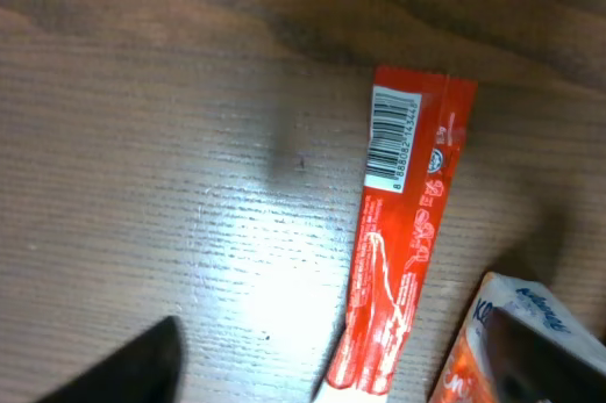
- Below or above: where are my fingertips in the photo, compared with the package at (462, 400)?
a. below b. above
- b.
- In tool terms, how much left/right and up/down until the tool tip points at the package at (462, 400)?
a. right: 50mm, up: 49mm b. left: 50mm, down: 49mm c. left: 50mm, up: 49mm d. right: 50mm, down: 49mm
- d.
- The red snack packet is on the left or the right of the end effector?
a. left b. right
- b.
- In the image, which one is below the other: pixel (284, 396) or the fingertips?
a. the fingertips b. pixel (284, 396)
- b.
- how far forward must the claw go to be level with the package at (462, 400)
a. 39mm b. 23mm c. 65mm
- b.
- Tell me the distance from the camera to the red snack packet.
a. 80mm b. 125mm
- b.
